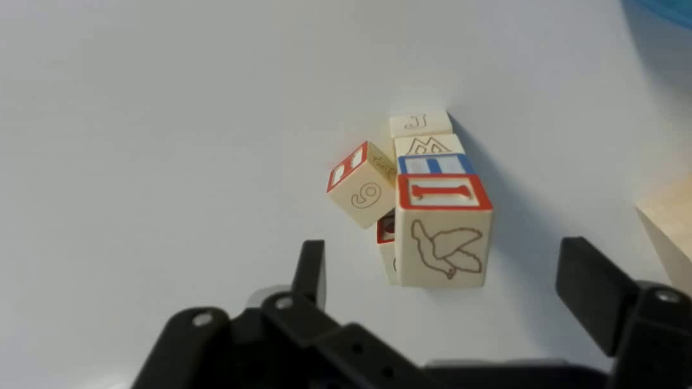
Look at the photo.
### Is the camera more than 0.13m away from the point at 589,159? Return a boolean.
True

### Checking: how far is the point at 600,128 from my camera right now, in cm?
Roughly 25.0cm.

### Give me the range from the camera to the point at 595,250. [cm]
Roughly 14.2cm.

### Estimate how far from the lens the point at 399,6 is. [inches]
Roughly 8.9in.

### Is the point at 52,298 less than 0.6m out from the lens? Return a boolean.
True

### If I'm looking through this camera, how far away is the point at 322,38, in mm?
Roughly 235mm.

